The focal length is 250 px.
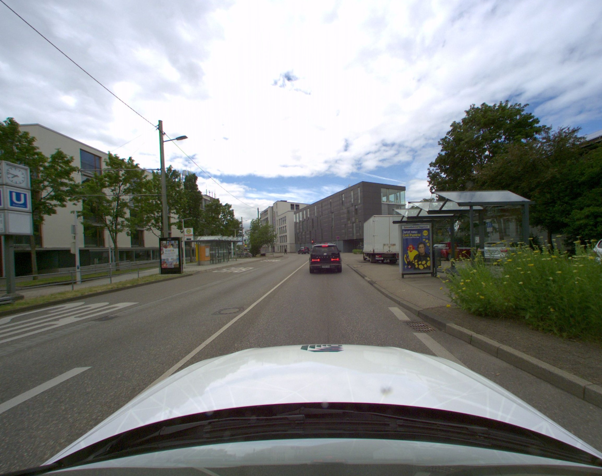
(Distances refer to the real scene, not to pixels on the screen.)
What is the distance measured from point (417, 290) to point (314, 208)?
61.5 meters

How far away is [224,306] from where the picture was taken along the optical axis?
7087mm

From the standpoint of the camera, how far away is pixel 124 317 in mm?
6704

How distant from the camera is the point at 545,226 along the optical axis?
1592 cm

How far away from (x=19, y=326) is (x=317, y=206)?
62.0 metres

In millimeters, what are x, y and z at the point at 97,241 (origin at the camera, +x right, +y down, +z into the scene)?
(-23108, 458, 30751)

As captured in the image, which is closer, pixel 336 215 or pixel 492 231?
pixel 492 231

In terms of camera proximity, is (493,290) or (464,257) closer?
(493,290)

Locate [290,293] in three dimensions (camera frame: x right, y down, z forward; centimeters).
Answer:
(-33, 185, 859)

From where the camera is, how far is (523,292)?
12.8ft

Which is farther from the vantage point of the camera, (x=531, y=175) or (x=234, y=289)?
(x=531, y=175)

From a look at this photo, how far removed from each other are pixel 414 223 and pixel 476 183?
1102cm

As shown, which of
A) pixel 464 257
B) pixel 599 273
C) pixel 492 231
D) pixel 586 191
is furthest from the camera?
pixel 492 231

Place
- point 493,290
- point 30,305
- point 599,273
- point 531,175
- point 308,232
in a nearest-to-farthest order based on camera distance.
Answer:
point 599,273
point 493,290
point 30,305
point 531,175
point 308,232

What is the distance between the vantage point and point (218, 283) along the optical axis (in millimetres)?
12723

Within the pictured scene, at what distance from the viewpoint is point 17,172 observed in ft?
31.4

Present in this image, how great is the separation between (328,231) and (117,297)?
173ft

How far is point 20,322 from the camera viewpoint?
6.67 meters

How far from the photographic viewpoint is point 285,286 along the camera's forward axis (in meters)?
10.2

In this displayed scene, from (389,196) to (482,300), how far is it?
48.2 m

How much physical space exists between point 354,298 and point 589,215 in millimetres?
13631

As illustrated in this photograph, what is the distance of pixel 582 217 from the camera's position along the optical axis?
38.0ft

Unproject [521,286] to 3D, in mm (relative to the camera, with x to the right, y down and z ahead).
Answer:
(3710, 805, 3993)
